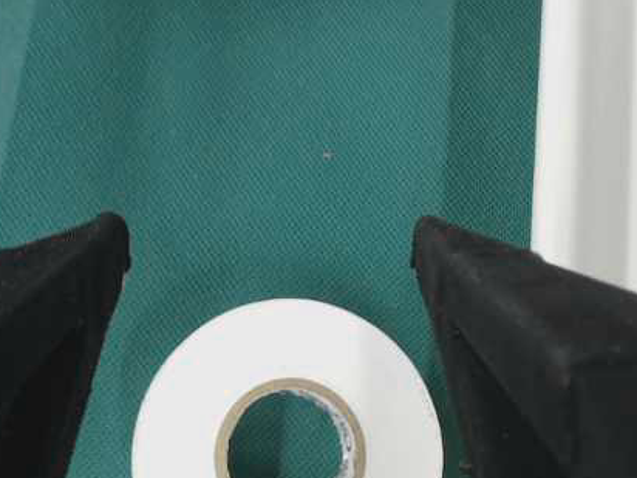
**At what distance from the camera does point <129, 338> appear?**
around 26.2 cm

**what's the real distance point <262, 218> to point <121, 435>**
around 6.8 cm

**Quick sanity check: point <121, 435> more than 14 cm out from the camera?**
yes

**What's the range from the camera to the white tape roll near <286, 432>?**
around 26.3 cm

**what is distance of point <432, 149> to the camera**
around 28.3 cm

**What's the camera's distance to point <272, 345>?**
around 24.8 cm

